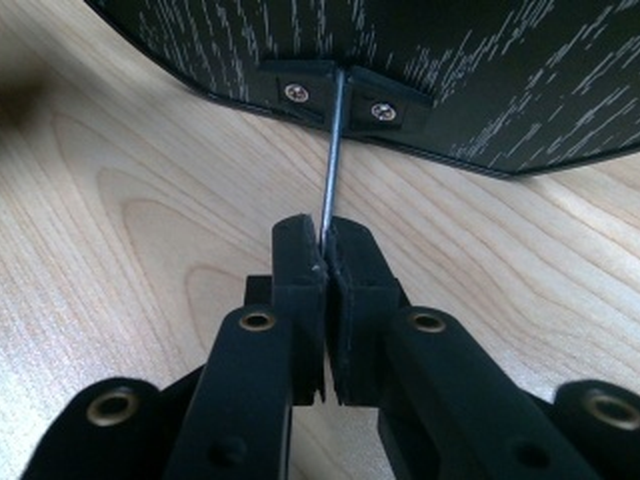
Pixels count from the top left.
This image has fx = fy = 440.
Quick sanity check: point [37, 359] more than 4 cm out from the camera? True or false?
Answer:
true
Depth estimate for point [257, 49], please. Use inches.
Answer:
3.8 in
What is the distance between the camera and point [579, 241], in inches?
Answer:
5.0 in
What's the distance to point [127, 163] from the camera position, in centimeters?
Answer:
12.7 cm
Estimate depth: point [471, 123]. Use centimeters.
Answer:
10.9 cm
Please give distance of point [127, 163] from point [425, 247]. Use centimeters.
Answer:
9.1 cm
